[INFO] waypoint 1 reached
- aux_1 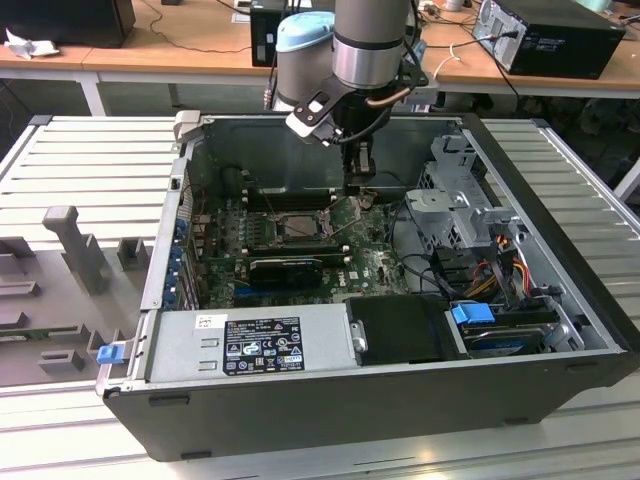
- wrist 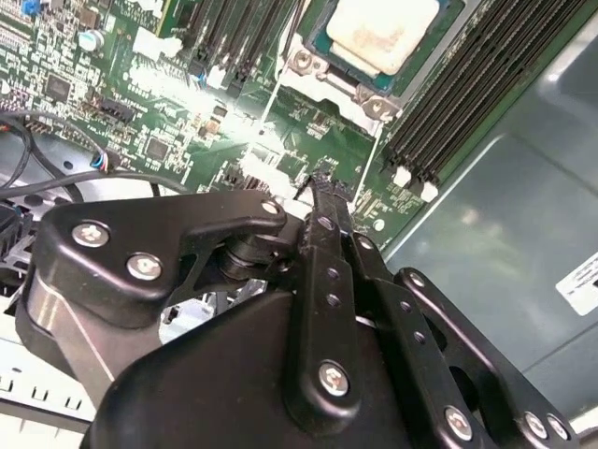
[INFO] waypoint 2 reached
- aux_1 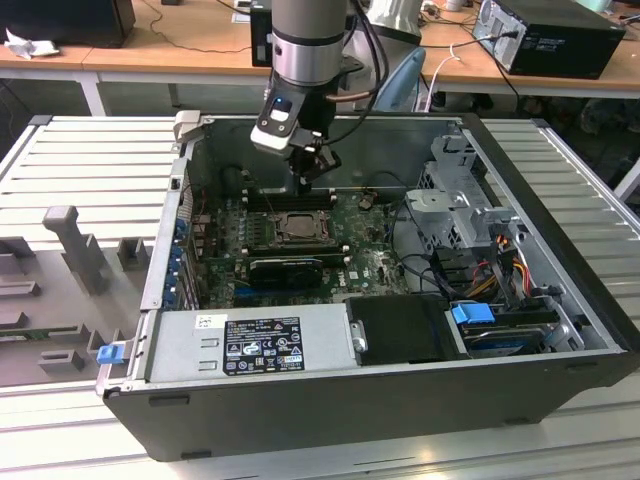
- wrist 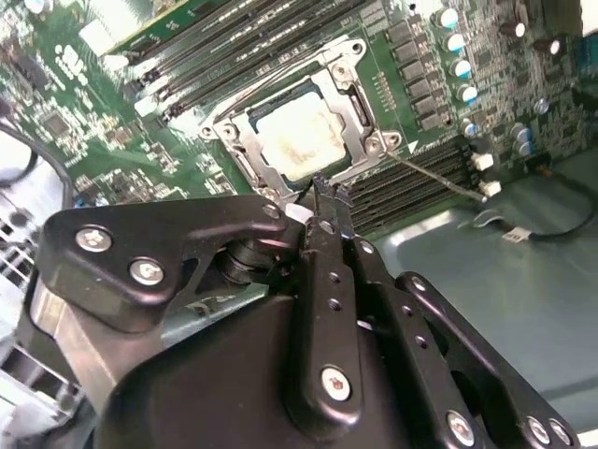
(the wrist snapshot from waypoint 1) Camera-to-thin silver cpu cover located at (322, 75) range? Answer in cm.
19.0cm.
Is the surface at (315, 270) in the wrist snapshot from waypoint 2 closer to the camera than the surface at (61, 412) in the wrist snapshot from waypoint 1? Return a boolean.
True
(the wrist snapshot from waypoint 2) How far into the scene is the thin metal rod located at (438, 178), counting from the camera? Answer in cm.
23.1cm.
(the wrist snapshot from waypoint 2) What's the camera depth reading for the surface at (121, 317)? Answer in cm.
6.6cm.
